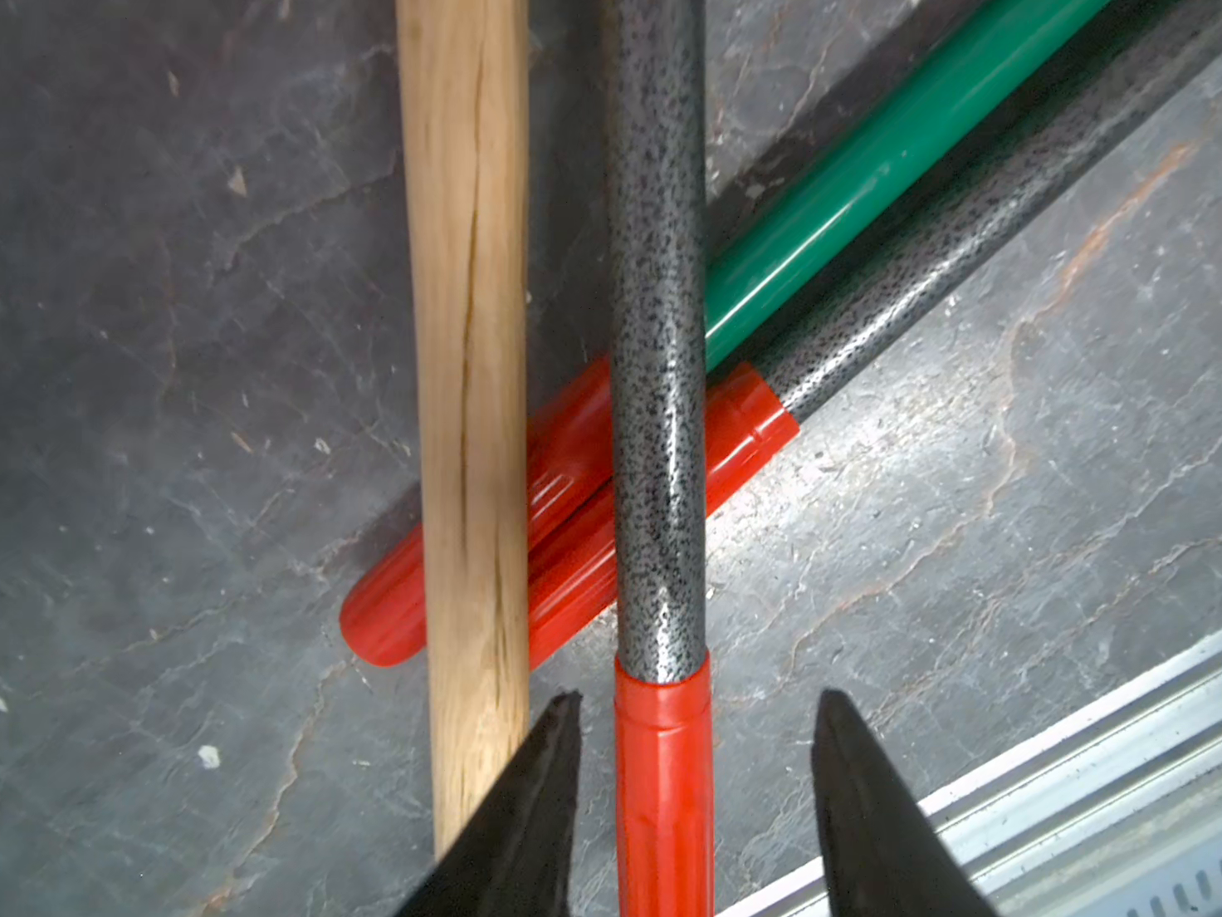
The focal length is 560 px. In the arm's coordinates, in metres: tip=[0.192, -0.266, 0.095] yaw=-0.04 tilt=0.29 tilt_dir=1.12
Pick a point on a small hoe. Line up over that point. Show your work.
Small hoe: at (657, 281)
Where the gripper would land: (673, 625)
Offset right in the image ≈ -0.002 m
Offset up in the image ≈ 0.073 m
Image right, in the arm's axes = (cos(yaw), sin(yaw)) = (cos(-0.04), sin(-0.04)) = (0.999, -0.040)
Image up, in the arm's axes = (-sin(yaw), cos(yaw)) = (0.040, 0.999)
Move = offset right · image right + offset up · image up = -0.002 · (0.999, -0.040) + 0.073 · (0.040, 0.999) = (0.001, 0.073) m
Goal = tip + move = (0.192, -0.266) + (0.001, 0.073) = (0.193, -0.193) m
Length of the move = √(0.001² + 0.073²) = 0.073 m
Already lined up (within 0.02 m)? 0.073 ≥ 0.02, so no
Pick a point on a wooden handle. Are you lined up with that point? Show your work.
Wooden handle: at (465, 281)
Where the gripper would land: (673, 625)
Offset right in the image ≈ -0.043 m
Offset up in the image ≈ 0.073 m
Image right, in the arm's axes = (cos(yaw), sin(yaw)) = (cos(-0.04), sin(-0.04)) = (0.999, -0.040)
Image up, in the arm's axes = (-sin(yaw), cos(yaw)) = (0.040, 0.999)
Move = offset right · image right + offset up · image up = -0.043 · (0.999, -0.040) + 0.073 · (0.040, 0.999) = (-0.040, 0.075) m
Goal = tip + move = (0.192, -0.266) + (-0.040, 0.075) = (0.152, -0.191) m
Length of the move = √((-0.040)² + 0.075²) = 0.085 m
Lined up (within 0.02 m)? 0.085 ≥ 0.02, so no
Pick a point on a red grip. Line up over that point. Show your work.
Red grip: at (661, 801)
Where the gripper would land: (673, 625)
Offset right in the image ≈ -0.003 m
Offset up in the image ≈ -0.042 m
Image right, in the arm's axes = (cos(yaw), sin(yaw)) = (cos(-0.04), sin(-0.04)) = (0.999, -0.040)
Image up, in the arm's axes = (-sin(yaw), cos(yaw)) = (0.040, 0.999)
Move = offset right · image right + offset up · image up = -0.003 · (0.999, -0.040) + (-0.042) · (0.040, 0.999) = (-0.005, -0.042) m
Goal = tip + move = (0.192, -0.266) + (-0.005, -0.042) = (0.187, -0.308) m
Length of the move = √((-0.005)² + (-0.042)²) = 0.042 m
Already lined up (within 0.02 m)? 0.042 ≥ 0.02, so no
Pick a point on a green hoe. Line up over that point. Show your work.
Green hoe: at (907, 135)
Where the gripper would land: (673, 625)
Offset right in the image ≈ 0.062 m
Offset up in the image ≈ 0.107 m
Image right, in the arm's axes = (cos(yaw), sin(yaw)) = (cos(-0.04), sin(-0.04)) = (0.999, -0.040)
Image up, in the arm's axes = (-sin(yaw), cos(yaw)) = (0.040, 0.999)
Move = offset right · image right + offset up · image up = 0.062 · (0.999, -0.040) + 0.107 · (0.040, 0.999) = (0.066, 0.104) m
Goal = tip + move = (0.192, -0.266) + (0.066, 0.104) = (0.258, -0.162) m
Length of the move = √(0.066² + 0.104²) = 0.123 m
Already lined up (within 0.02 m)? 0.123 ≥ 0.02, so no
